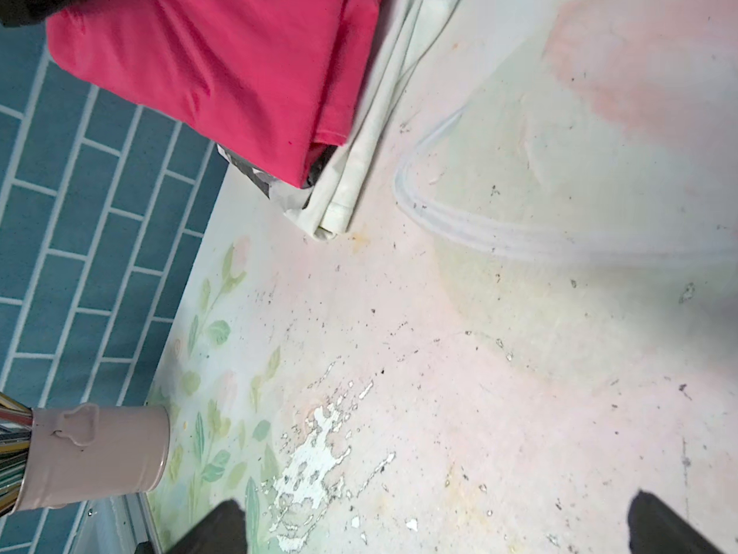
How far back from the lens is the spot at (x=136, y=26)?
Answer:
About 284 mm from the camera.
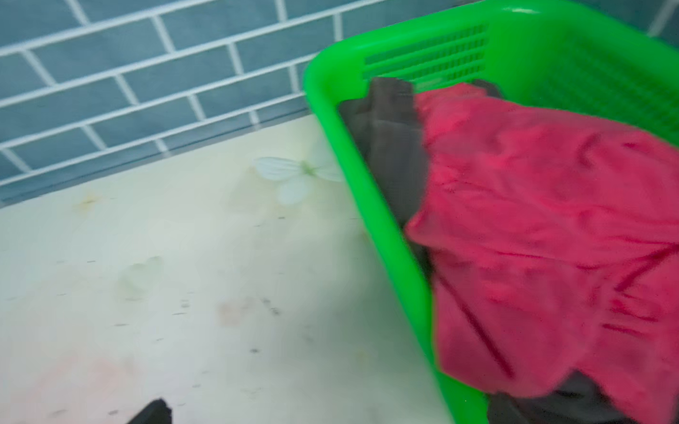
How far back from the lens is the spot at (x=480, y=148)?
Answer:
About 236 mm from the camera.
